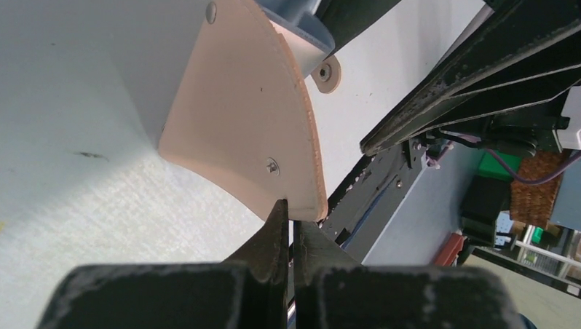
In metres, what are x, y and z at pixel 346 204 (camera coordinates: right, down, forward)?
(0.059, 0.043, 0.330)

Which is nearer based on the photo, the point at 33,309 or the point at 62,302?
the point at 62,302

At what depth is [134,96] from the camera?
152 millimetres

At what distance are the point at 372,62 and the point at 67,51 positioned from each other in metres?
0.244

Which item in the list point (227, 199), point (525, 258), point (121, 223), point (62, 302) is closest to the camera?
point (62, 302)

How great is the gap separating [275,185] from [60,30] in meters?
0.106

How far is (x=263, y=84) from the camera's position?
0.334ft

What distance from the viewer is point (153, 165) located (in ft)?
0.553

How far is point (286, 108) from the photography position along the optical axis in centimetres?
9.8

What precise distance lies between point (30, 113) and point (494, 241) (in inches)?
33.98

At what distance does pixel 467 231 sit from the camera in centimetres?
76.8

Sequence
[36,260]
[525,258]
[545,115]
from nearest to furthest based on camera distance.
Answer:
1. [36,260]
2. [545,115]
3. [525,258]

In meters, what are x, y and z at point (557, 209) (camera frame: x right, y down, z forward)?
(0.589, 0.099, 0.673)

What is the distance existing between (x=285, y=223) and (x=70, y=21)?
0.119 meters

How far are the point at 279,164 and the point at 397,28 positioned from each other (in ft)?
0.890

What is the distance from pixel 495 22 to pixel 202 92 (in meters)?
0.102

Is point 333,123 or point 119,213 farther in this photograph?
point 333,123

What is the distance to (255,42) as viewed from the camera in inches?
3.90

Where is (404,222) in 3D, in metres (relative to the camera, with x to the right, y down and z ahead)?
(0.174, 0.089, 0.474)

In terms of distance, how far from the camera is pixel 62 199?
0.141 meters

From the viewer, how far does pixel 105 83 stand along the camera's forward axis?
5.59 inches

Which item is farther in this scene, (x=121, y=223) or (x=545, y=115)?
(x=545, y=115)

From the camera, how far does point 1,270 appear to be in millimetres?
133
